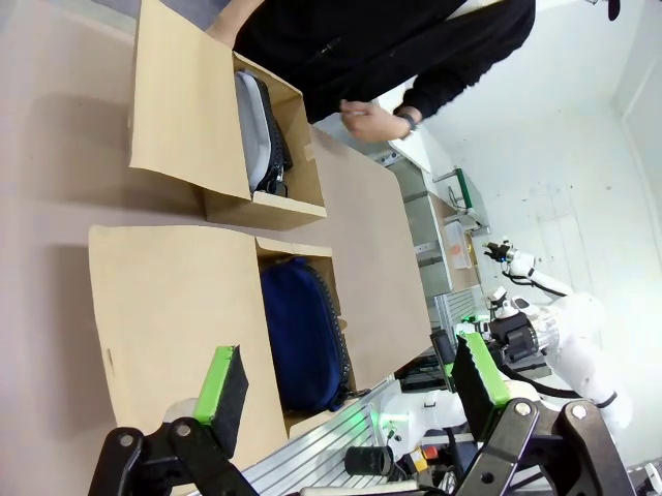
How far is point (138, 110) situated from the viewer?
0.297 m

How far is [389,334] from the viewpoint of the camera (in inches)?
35.43

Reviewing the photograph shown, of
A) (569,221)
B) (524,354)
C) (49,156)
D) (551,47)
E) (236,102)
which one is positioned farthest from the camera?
(569,221)

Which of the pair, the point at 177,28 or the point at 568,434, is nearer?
the point at 568,434

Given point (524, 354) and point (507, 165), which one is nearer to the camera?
point (524, 354)

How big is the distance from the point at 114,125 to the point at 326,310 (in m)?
0.367

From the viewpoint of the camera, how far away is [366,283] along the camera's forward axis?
86.2cm

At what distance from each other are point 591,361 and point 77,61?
38.23 inches

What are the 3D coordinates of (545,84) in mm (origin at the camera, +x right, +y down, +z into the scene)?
(1810, -1428, 2573)

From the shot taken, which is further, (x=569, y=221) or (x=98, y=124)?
(x=569, y=221)

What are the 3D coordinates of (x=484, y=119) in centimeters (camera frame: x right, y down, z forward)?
(141.7, -123.8, 311.1)

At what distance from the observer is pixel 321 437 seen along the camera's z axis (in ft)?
2.616

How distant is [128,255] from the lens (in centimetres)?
29.4

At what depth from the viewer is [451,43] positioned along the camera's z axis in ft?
2.138

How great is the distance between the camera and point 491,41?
0.659 metres

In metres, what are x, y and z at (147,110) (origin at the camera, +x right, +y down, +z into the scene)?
(-0.174, -0.136, 0.309)

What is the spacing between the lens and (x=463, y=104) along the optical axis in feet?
9.528

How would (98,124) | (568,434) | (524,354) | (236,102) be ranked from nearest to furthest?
(568,434), (98,124), (236,102), (524,354)

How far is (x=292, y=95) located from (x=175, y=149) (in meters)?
0.349

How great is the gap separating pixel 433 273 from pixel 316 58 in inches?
72.12

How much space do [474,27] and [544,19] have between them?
81.76 inches

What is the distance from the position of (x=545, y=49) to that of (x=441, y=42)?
7.665 feet

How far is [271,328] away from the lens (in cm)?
52.4
